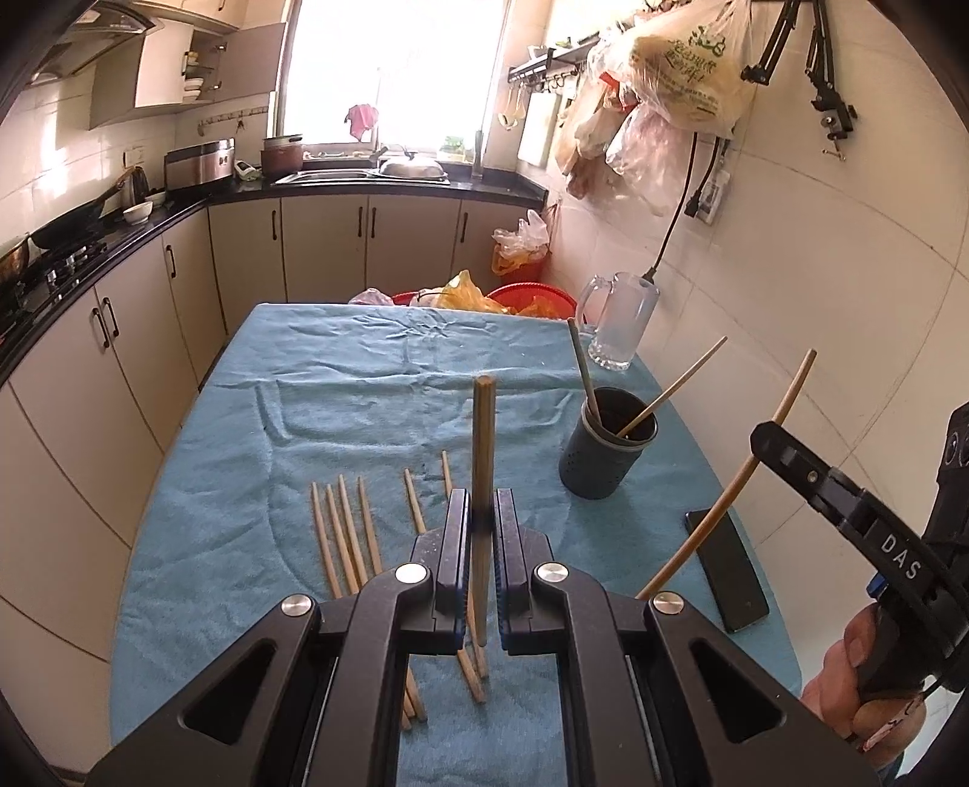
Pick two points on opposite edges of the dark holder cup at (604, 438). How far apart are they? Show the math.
Real size ≈ 12.5 cm
Endpoints: (568, 488), (636, 396)
Size in pixels = √((636 - 568)² + (488 - 396)²) = 114 px
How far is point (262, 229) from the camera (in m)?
1.224
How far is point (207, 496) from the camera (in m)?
0.295
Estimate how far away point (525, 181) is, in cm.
156.1
